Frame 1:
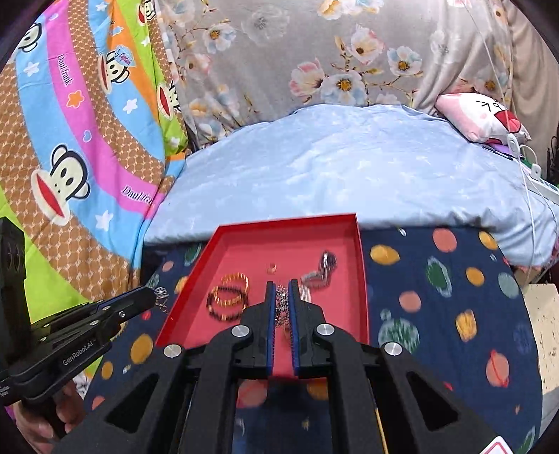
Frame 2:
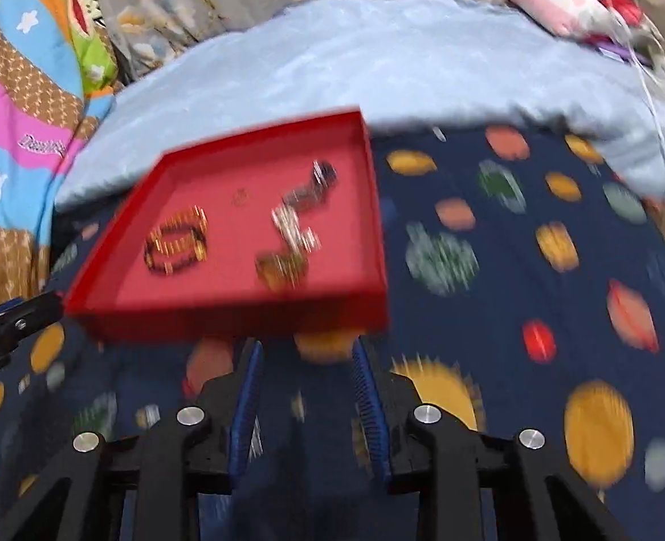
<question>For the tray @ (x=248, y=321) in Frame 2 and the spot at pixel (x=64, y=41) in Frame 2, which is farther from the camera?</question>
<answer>The spot at pixel (x=64, y=41) in Frame 2.</answer>
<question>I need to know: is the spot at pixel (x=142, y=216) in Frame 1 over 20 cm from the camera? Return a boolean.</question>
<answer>True</answer>
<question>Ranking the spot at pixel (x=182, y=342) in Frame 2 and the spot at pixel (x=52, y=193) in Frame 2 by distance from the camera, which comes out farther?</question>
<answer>The spot at pixel (x=52, y=193) in Frame 2.</answer>
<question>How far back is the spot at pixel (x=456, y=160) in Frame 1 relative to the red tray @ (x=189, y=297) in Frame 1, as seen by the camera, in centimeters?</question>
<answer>14.4 cm.</answer>
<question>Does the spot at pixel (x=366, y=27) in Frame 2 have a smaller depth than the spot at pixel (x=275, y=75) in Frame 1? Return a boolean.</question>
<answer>True</answer>
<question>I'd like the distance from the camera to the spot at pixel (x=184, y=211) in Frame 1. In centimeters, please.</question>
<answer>49.7 cm.</answer>
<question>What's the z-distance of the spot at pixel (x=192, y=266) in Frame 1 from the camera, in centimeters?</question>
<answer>39.8 cm.</answer>
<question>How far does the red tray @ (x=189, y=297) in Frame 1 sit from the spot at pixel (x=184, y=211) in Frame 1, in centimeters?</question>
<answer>27.0 cm.</answer>
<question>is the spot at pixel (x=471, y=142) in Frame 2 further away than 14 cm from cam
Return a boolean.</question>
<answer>True</answer>
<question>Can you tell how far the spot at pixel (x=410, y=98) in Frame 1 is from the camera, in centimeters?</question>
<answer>77.6 cm.</answer>
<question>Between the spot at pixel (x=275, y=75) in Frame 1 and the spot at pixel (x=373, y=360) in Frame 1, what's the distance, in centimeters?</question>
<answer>109.5 cm.</answer>
